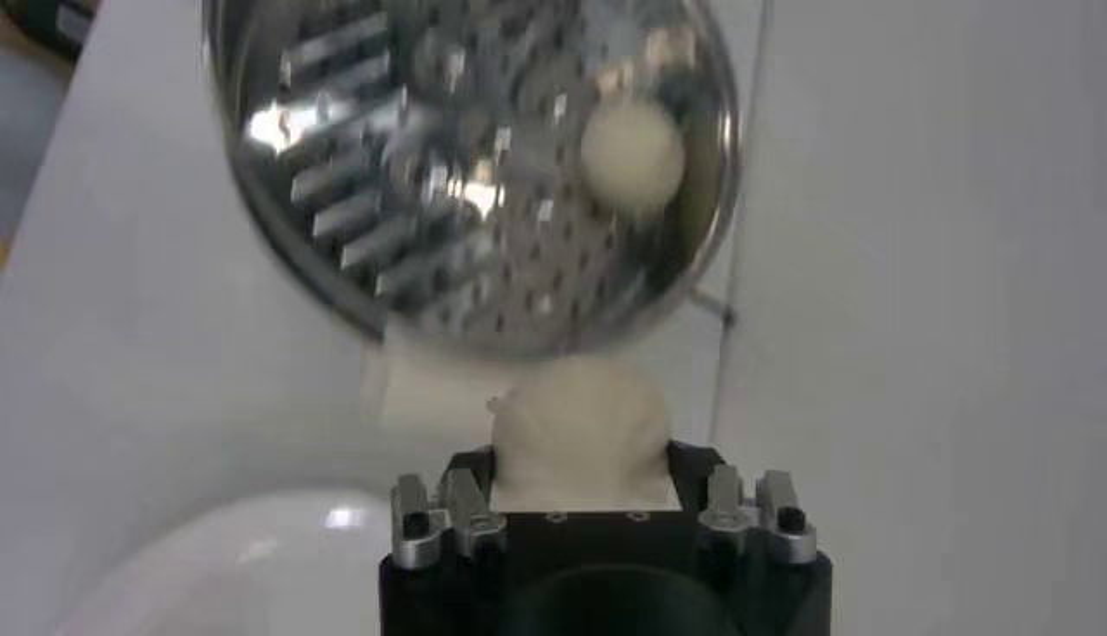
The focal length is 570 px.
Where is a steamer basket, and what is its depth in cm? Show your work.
Position in the image: (473, 158)
Endpoints: (237, 181), (739, 181)
Size in pixels = 739 - 237 = 502 px
True size ≈ 29.5 cm
Depth = focal length * true size / size in pixels = 570 * 29.5 / 502 = 33.5 cm
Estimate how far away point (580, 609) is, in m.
0.127
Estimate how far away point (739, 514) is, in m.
0.161
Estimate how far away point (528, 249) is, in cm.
37.0
